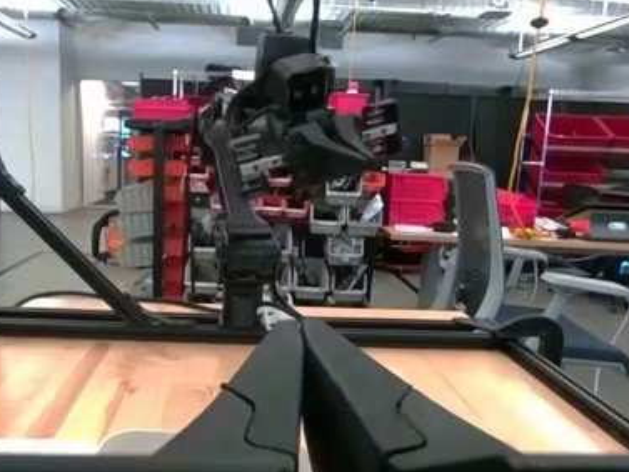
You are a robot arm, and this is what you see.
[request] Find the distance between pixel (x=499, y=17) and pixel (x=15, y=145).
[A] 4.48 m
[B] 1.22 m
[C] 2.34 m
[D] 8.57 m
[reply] A
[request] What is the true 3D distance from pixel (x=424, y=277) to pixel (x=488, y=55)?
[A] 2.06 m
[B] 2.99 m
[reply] B
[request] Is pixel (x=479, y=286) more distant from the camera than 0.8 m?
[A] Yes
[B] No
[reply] A
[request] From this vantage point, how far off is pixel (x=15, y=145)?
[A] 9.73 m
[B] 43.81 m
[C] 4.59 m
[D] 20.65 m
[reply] C
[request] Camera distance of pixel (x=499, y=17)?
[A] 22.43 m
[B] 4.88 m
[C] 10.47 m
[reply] B
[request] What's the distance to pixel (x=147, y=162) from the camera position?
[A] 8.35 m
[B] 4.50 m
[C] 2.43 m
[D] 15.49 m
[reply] C
